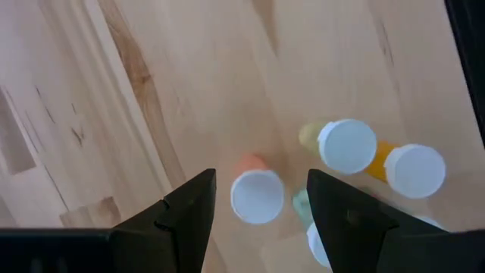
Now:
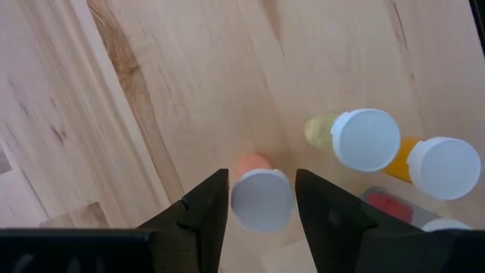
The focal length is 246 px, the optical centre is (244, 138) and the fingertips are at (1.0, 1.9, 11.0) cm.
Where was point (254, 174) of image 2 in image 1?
[249, 174]
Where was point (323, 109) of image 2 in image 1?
[317, 116]
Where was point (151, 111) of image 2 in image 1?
[160, 116]
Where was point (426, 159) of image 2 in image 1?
[399, 163]
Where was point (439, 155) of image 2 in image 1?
[410, 159]
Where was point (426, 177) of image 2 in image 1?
[398, 178]
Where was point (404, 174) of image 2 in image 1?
[382, 176]
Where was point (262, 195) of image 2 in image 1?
[257, 192]
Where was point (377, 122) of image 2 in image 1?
[356, 131]
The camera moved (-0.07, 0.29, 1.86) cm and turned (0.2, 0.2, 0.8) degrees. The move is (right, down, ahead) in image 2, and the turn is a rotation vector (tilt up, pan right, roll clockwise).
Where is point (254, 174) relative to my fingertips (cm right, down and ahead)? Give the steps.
Match in image 1: (249, 174)
Lens distortion: small
Corrected for the turn = (249, 174) rotated by (-0.2, -0.2, -0.8) degrees = (249, 175)
Shift in x = 249 − 254 = -5 px, too small to triangulate
Depth by eye ≈ 10.1 cm
Right of the camera = (x − centre x) × depth ÷ focal length = (254 − 244) × 10.1 ÷ 246 = 0.4 cm
Down from the camera = (y − centre y) × depth ÷ focal length = (174 − 138) × 10.1 ÷ 246 = 1.5 cm
From the fingertips = (right, down, depth) − fingertips = (0.4, 1.5, 10.1) − (1.0, 1.9, 11.0) = (-0.6, -0.4, -0.9) cm
Would closing now pinch that exact spot? yes
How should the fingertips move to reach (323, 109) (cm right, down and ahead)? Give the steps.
Match in image 1: (317, 116)
Lens distortion: small
Corrected for the turn = (317, 116) rotated by (-0.2, -0.2, -0.8) degrees = (316, 116)
Shift in x = 316 − 323 = -7 px, too small to triangulate
Depth by eye ≈ 16.8 cm
Right of the camera = (x − centre x) × depth ÷ focal length = (323 − 244) × 16.8 ÷ 246 = 5.4 cm
Down from the camera = (y − centre y) × depth ÷ focal length = (109 − 138) × 16.8 ÷ 246 = -2.0 cm
From the fingertips = (right, down, depth) − fingertips = (5.4, -2.0, 16.8) − (1.0, 1.9, 11.0) = (4.4, -3.9, 5.8) cm
Would closing now pinch that exact spot? no
